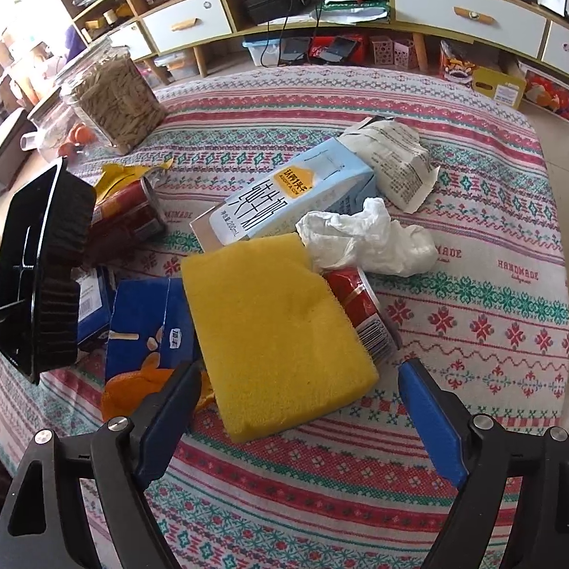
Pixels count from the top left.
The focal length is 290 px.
### width of the yellow sponge?
6.0 cm.

### What's the camera depth reading for the yellow sponge?
11.1 cm.

